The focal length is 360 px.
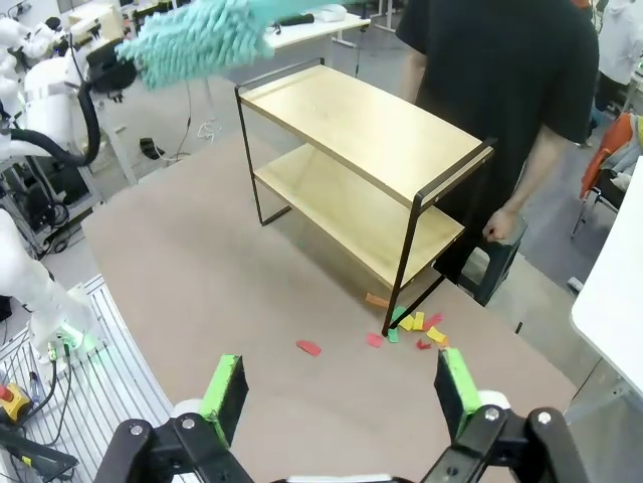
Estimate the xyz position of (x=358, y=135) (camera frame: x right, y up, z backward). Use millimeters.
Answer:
(57, 170, -514)

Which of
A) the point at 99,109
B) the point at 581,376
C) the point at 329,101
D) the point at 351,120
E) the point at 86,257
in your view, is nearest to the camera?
the point at 351,120

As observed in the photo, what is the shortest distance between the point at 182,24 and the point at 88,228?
761 mm

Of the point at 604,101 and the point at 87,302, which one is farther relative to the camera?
the point at 604,101

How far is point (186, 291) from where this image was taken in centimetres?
75.7

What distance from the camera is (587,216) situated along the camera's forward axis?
2.066 m

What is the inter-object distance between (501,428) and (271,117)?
569mm

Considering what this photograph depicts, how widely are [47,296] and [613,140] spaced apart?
2877mm

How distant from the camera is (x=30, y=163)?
5.217 ft

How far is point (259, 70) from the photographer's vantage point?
3.360 m

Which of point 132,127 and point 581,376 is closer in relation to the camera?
point 581,376

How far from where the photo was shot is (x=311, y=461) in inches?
21.26

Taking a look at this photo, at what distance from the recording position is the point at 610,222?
2.047 m

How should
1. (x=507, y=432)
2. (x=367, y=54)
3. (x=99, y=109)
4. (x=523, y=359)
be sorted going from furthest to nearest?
(x=367, y=54)
(x=99, y=109)
(x=523, y=359)
(x=507, y=432)

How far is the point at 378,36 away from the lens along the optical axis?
4140 mm

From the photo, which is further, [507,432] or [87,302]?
[87,302]

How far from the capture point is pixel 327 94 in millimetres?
603

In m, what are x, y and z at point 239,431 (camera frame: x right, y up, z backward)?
(-0.140, -0.316, -0.573)

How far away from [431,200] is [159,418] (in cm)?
72.3

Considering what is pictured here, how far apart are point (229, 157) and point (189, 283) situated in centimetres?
44.5

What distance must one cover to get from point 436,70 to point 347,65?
3.164m

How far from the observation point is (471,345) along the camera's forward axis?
0.660m

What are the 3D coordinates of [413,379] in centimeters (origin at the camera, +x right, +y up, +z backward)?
(17.3, -23.7, -62.5)
